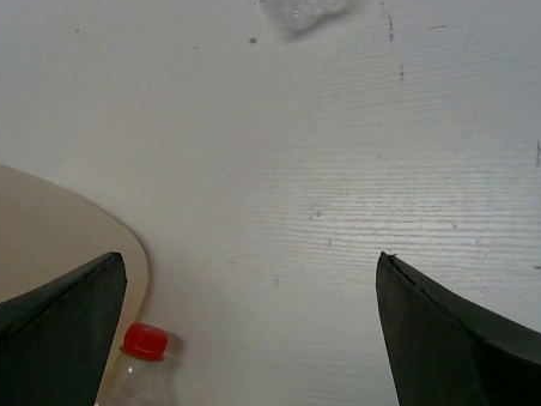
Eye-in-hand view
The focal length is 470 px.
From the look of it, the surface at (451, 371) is 8.8 cm from the camera.
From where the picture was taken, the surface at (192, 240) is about 36.8 cm away.
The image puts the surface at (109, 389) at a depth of 32.2 cm.
